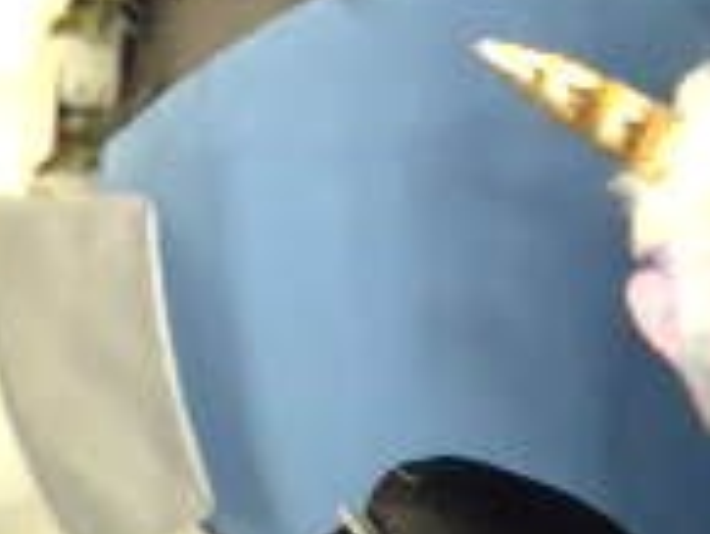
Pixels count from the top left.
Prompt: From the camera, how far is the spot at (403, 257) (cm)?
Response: ~14.9 cm

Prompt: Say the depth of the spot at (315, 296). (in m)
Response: ~0.188 m

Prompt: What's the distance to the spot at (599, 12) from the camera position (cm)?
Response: ~8.4 cm

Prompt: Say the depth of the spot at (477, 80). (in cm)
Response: ~11.6 cm

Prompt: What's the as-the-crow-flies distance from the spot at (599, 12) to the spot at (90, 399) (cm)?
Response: ~39.2 cm

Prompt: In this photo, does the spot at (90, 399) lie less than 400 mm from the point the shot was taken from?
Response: Yes

